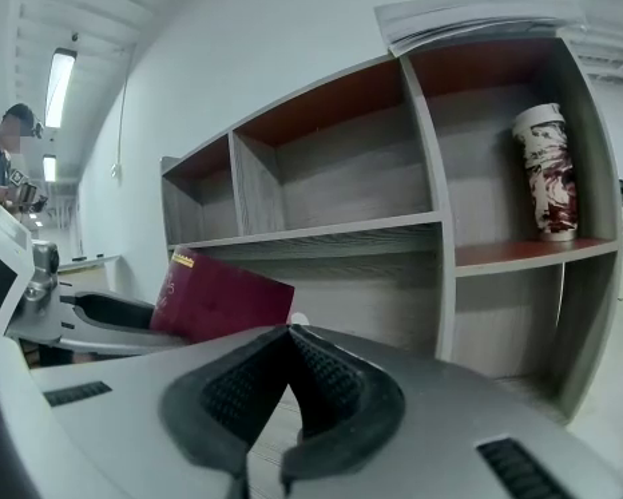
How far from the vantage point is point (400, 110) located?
0.30 meters

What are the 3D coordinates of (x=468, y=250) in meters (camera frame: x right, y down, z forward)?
(0.237, 0.007, 0.269)

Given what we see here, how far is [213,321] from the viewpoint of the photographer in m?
0.15

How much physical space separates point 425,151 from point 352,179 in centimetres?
15.9

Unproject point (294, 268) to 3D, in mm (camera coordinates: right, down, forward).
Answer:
(-37, 42, 448)

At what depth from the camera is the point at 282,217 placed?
1.452 ft

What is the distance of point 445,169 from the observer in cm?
29.1

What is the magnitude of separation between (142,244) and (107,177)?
95.8 cm

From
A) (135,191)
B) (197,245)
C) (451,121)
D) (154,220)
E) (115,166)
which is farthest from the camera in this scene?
(115,166)

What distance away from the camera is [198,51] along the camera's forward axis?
1.647 ft

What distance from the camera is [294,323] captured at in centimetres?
48.2

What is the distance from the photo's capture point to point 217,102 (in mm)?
493

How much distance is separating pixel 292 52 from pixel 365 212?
44.3 cm

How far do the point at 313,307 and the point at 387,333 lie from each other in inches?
6.42

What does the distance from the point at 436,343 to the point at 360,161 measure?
33.7cm

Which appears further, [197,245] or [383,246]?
[197,245]

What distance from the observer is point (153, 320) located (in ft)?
0.45

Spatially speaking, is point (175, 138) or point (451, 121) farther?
point (175, 138)

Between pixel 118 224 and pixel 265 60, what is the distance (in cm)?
142.0

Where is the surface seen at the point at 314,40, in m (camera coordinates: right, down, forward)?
(0.020, -0.495, 0.338)

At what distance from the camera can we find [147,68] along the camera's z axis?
27.51 inches

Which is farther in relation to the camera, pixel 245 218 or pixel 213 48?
pixel 213 48

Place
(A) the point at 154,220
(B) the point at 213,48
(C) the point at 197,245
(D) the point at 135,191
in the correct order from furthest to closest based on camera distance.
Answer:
(D) the point at 135,191 → (A) the point at 154,220 → (B) the point at 213,48 → (C) the point at 197,245
